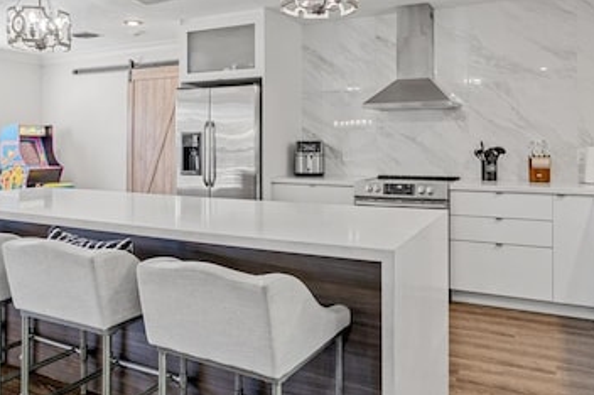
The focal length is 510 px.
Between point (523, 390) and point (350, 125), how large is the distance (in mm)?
2919

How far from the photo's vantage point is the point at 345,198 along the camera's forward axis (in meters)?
4.45

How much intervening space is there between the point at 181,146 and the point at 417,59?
236 cm

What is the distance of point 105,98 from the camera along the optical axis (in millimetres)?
6556

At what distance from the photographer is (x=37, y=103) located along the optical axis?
7.02m

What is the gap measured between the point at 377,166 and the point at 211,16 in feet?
7.05

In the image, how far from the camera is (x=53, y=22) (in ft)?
9.42

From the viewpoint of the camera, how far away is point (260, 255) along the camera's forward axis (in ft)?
6.90

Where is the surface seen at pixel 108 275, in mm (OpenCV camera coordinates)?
(-683, 276, 1900)

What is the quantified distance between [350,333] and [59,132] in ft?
20.4

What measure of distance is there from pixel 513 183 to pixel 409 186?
0.93 metres

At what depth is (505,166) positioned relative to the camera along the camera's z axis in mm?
4377

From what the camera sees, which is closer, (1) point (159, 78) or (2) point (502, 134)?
(2) point (502, 134)

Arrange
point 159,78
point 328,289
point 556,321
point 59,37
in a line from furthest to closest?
1. point 159,78
2. point 556,321
3. point 59,37
4. point 328,289

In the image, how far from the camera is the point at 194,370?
2.40 m

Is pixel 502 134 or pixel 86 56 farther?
pixel 86 56

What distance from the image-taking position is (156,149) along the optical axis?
6.16 m

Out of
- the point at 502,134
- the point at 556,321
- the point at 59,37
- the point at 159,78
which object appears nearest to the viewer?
the point at 59,37

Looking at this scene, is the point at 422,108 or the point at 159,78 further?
the point at 159,78

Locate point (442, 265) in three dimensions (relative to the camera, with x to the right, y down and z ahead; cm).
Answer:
(67, 30, 233)

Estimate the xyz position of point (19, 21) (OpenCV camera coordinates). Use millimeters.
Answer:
(-1567, -1002, 2795)

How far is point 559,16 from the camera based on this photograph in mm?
4029

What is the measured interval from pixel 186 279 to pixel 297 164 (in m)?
3.48
